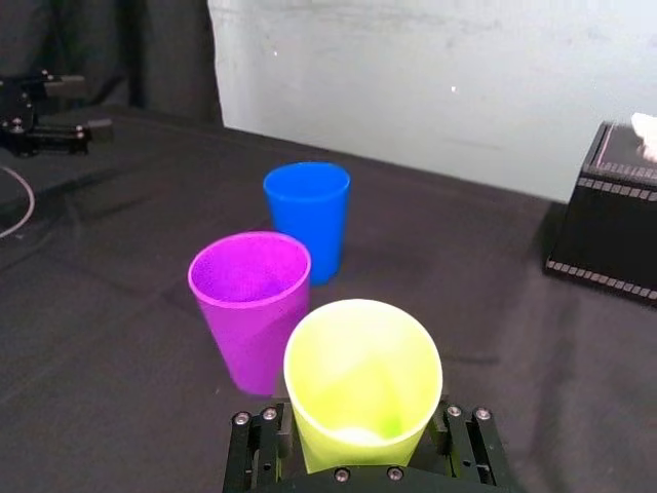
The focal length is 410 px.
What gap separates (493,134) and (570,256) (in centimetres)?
43.7

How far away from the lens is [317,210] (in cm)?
28.0

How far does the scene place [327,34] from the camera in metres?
0.774

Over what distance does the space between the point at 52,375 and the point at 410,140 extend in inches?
27.02

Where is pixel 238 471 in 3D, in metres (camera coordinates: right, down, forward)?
(-0.031, 0.073, 0.134)

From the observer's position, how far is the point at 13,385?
250mm

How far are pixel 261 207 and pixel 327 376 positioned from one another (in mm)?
288

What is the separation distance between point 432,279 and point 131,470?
0.792 feet

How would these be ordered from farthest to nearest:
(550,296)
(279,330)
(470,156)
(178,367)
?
1. (470,156)
2. (550,296)
3. (178,367)
4. (279,330)

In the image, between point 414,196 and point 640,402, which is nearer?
point 640,402

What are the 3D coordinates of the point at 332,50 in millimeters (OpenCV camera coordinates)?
(-1, -395, 786)

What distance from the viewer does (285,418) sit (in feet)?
0.500

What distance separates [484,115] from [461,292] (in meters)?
0.474

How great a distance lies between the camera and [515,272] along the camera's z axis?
1.109ft

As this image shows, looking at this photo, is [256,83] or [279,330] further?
[256,83]

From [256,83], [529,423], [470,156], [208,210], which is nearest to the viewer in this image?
[529,423]

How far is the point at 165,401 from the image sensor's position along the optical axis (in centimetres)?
24.0

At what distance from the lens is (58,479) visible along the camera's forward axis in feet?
0.667

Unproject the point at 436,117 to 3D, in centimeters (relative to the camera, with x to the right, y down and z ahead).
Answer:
(18.9, -24.5, 72.9)

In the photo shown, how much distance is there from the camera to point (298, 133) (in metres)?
0.930

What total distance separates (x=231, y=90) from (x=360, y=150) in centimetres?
37.9

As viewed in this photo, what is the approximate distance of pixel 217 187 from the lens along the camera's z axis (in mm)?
479

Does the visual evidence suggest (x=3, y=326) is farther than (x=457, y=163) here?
No
